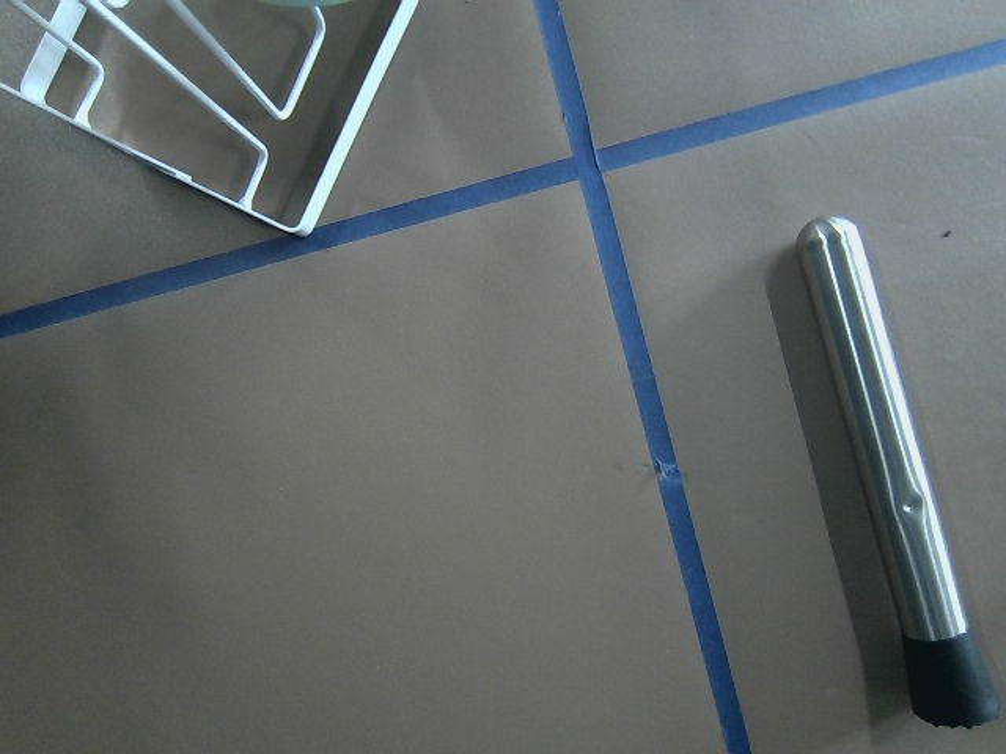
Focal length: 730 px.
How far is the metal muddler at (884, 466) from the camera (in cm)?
28.8
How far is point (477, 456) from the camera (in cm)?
31.2
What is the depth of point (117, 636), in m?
0.32
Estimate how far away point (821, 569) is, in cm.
30.9
